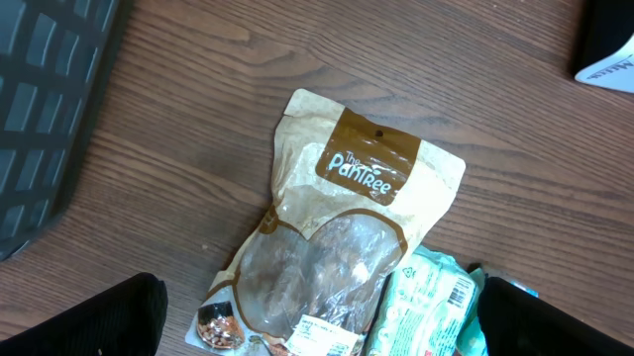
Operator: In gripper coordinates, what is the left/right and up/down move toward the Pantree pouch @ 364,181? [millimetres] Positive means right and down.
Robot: [36, 40]
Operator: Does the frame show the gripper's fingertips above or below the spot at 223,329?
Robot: above
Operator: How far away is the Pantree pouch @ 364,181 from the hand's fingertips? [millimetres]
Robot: 163
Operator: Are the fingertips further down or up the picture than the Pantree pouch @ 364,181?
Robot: down
